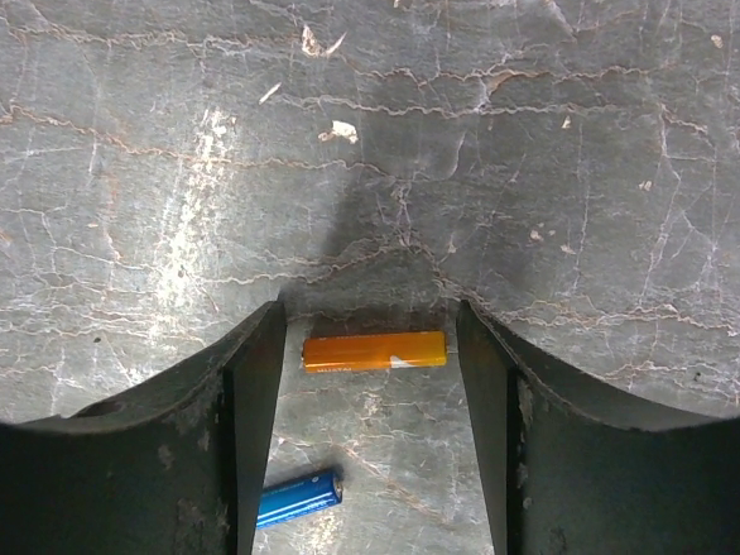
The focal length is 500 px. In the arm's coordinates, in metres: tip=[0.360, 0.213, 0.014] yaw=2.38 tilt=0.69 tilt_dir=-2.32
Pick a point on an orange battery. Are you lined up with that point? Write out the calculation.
Orange battery: pixel (413, 349)
Spot straight below the gripper: (369, 309)
Offset right in the picture ≈ 0.013 m
Offset up in the picture ≈ -0.010 m
Picture right, in the arm's axes = (cos(yaw), sin(yaw)) = (cos(2.38), sin(2.38)) = (-0.724, 0.690)
Picture up, in the arm's axes = (-sin(yaw), cos(yaw)) = (-0.690, -0.724)
Move = offset right * picture right + offset up * picture up = 0.013 * (-0.724, 0.690) + (-0.010) * (-0.690, -0.724) = (-0.003, 0.016) m
Target = tip + move = (0.360, 0.213) + (-0.003, 0.016) = (0.357, 0.229) m
Distance to move = sqrt((-0.003)^2 + 0.016^2) = 0.016 m
Lined up (within 0.02 m)? 0.016 < 0.02, so yes
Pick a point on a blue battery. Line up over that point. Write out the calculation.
Blue battery: pixel (301, 497)
Spot straight below the gripper: (369, 309)
Offset right in the picture ≈ -0.023 m
Offset up in the picture ≈ -0.062 m
Picture right, in the arm's axes = (cos(yaw), sin(yaw)) = (cos(2.38), sin(2.38)) = (-0.724, 0.690)
Picture up, in the arm's axes = (-sin(yaw), cos(yaw)) = (-0.690, -0.724)
Move = offset right * picture right + offset up * picture up = -0.023 * (-0.724, 0.690) + (-0.062) * (-0.690, -0.724) = (0.059, 0.029) m
Target = tip + move = (0.360, 0.213) + (0.059, 0.029) = (0.419, 0.242) m
Distance to move = sqrt(0.059^2 + 0.029^2) = 0.066 m
Lined up already (within 0.02 m)? 0.066 >= 0.02, so no
